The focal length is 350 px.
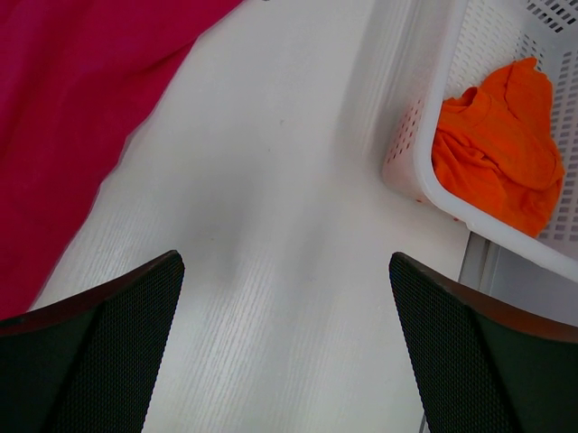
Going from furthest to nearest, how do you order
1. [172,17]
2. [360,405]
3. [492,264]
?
[492,264] > [360,405] > [172,17]

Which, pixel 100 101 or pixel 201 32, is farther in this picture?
pixel 201 32

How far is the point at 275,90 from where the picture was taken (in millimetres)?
319

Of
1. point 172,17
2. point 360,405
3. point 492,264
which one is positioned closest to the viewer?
point 172,17

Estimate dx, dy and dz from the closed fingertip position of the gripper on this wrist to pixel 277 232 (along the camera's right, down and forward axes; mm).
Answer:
(-8, -4, 161)

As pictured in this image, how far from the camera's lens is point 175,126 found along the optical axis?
0.948 ft

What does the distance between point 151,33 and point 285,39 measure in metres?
0.118

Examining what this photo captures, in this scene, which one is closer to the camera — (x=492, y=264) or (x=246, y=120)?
(x=246, y=120)

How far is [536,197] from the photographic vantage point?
361 millimetres

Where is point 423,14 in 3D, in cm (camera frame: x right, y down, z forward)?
(14.4, -21.8, 37.8)

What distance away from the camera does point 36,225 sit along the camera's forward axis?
0.245m

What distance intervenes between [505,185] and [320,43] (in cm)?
22.8

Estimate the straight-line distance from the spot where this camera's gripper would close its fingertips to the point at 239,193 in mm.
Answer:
162

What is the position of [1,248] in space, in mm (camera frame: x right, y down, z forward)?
(-196, 22, 237)

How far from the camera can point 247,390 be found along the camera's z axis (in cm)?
29.3

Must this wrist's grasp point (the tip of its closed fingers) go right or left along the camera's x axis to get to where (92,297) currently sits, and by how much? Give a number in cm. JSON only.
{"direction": "left", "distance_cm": 5.0}

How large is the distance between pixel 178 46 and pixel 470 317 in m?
0.292

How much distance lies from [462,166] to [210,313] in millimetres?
246

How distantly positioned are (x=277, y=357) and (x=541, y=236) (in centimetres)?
30.9

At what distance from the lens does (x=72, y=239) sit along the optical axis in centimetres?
25.9

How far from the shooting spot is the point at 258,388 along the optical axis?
0.296 meters

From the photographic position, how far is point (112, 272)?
0.874 ft

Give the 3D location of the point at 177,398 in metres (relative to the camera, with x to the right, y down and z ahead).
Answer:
(-0.089, 0.143, 0.275)

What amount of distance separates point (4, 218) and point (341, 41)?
1.044 ft

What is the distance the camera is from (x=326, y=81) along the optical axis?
33.6cm

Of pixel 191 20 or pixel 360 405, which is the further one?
pixel 360 405

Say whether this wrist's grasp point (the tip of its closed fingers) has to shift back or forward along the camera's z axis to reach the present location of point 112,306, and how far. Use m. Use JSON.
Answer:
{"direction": "back", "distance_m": 0.058}
